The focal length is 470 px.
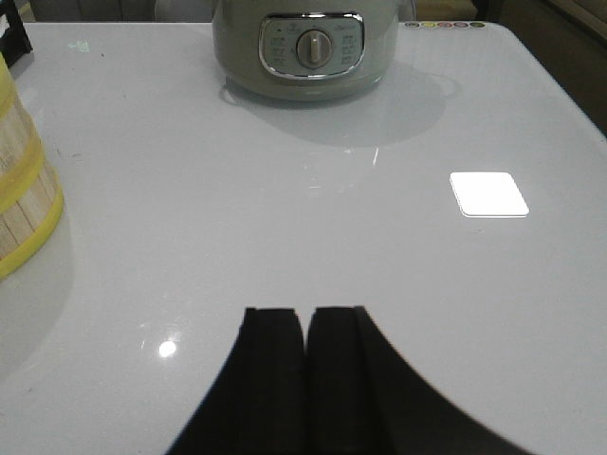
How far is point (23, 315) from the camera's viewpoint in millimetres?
365

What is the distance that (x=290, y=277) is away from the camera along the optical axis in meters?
0.390

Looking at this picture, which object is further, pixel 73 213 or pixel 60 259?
pixel 73 213

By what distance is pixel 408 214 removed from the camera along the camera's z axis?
0.446 m

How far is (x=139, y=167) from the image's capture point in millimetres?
508

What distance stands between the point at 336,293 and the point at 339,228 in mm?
74

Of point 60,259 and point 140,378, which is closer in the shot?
point 140,378

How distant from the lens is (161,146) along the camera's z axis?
0.537 meters

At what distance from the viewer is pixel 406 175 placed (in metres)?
0.493

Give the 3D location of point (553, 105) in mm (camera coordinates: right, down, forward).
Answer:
(330, -145, 615)

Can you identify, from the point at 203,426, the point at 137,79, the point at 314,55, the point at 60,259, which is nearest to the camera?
the point at 203,426

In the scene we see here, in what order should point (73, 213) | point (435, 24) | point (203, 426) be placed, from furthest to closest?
point (435, 24)
point (73, 213)
point (203, 426)

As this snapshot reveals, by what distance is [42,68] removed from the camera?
0.680m

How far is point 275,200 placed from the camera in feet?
1.515

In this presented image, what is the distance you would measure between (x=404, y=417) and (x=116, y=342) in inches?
12.50

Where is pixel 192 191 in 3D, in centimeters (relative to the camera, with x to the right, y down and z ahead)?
(-11.0, -2.5, 47.6)

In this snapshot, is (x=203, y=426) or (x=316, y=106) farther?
(x=316, y=106)

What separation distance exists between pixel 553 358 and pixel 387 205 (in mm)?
189

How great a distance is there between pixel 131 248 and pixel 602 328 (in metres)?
0.391

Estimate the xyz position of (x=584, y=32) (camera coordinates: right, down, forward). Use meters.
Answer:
(0.720, -0.466, 1.192)

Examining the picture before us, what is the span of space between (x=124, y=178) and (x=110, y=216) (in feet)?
0.194

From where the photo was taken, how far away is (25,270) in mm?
399

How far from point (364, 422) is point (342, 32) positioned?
0.505 metres
